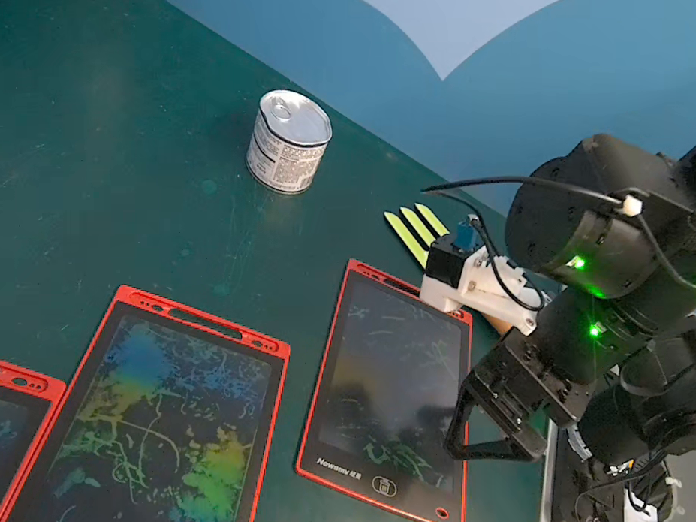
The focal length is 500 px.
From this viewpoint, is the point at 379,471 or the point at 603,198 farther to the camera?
the point at 379,471

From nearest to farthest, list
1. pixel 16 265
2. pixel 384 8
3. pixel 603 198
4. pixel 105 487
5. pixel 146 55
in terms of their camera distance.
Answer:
1. pixel 603 198
2. pixel 105 487
3. pixel 16 265
4. pixel 146 55
5. pixel 384 8

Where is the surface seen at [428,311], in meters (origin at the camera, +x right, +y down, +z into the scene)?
(0.079, 0.050, 0.503)

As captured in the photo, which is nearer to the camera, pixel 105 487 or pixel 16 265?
pixel 105 487

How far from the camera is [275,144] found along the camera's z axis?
0.492 m

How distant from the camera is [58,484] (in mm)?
294

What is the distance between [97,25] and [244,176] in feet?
0.776

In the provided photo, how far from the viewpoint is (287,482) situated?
1.142ft

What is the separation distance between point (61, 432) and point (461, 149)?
1.756 feet

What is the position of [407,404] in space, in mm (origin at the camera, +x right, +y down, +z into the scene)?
(51, 118, 427)

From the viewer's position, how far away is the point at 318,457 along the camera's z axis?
36.7cm

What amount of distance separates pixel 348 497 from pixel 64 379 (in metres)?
0.213

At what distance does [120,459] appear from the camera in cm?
31.5

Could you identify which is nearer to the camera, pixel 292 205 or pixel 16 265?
pixel 16 265

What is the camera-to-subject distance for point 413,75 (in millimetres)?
635

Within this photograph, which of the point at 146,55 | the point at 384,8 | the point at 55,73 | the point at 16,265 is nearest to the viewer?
the point at 16,265

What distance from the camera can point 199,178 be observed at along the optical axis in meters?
0.491

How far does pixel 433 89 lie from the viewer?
636 millimetres

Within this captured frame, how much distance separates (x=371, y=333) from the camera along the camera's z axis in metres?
0.458

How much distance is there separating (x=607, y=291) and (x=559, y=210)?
0.181 ft

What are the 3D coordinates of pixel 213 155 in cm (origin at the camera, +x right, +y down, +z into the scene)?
(-13.6, -9.5, 51.6)

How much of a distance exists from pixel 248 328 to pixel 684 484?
46.5 cm

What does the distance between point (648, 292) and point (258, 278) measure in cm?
29.6
